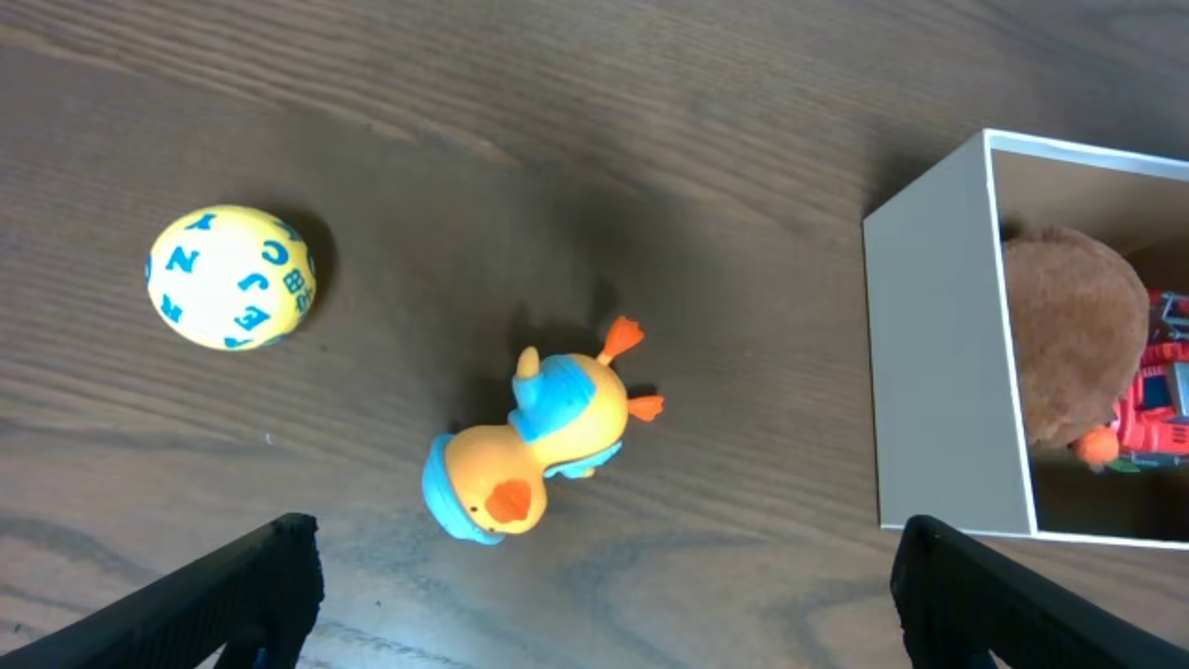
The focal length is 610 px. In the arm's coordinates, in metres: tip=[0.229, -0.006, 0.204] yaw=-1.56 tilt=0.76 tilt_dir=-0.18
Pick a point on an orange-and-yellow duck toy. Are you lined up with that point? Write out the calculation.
Orange-and-yellow duck toy: pixel (493, 463)
Spot straight below the gripper: (526, 525)
Error right in the picture ≈ -0.016 m
Error up in the picture ≈ 0.025 m
Picture right, in the arm's axes = (cos(yaw), sin(yaw)) = (cos(-1.56), sin(-1.56)) = (0.011, -1.000)
Picture up, in the arm's axes = (-sin(yaw), cos(yaw)) = (1.000, 0.011)
Move = error right · picture right + error up · picture up = -0.016 · (0.011, -1.000) + 0.025 · (1.000, 0.011) = (0.025, 0.016) m
Target = tip + move = (0.229, -0.006) + (0.025, 0.016) = (0.254, 0.010) m
Length of the move = √(0.025² + 0.016²) = 0.030 m
Lined up (within 0.02 m)? 0.030 ≥ 0.02, so no
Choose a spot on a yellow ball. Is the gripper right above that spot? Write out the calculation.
Yellow ball: pixel (229, 266)
Spot straight below the gripper: (526, 525)
Error right in the picture ≈ -0.128 m
Error up in the picture ≈ 0.101 m
Picture right, in the arm's axes = (cos(yaw), sin(yaw)) = (cos(-1.56), sin(-1.56)) = (0.011, -1.000)
Picture up, in the arm's axes = (-sin(yaw), cos(yaw)) = (1.000, 0.011)
Move = error right · picture right + error up · picture up = -0.128 · (0.011, -1.000) + 0.101 · (1.000, 0.011) = (0.100, 0.129) m
Target = tip + move = (0.229, -0.006) + (0.100, 0.129) = (0.329, 0.123) m
Length of the move = √(0.100² + 0.129²) = 0.163 m
Lined up (within 0.02 m)? 0.163 ≥ 0.02, so no
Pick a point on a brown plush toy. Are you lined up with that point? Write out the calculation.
Brown plush toy: pixel (1074, 288)
Spot straight below the gripper: (526, 525)
Error right in the picture ≈ 0.257 m
Error up in the picture ≈ 0.111 m
Picture right, in the arm's axes = (cos(yaw), sin(yaw)) = (cos(-1.56), sin(-1.56)) = (0.011, -1.000)
Picture up, in the arm's axes = (-sin(yaw), cos(yaw)) = (1.000, 0.011)
Move = error right · picture right + error up · picture up = 0.257 · (0.011, -1.000) + 0.111 · (1.000, 0.011) = (0.114, -0.256) m
Target = tip + move = (0.229, -0.006) + (0.114, -0.256) = (0.343, -0.262) m
Length of the move = √(0.114² + (-0.256)²) = 0.280 m
Lined up (within 0.02 m)? 0.280 ≥ 0.02, so no
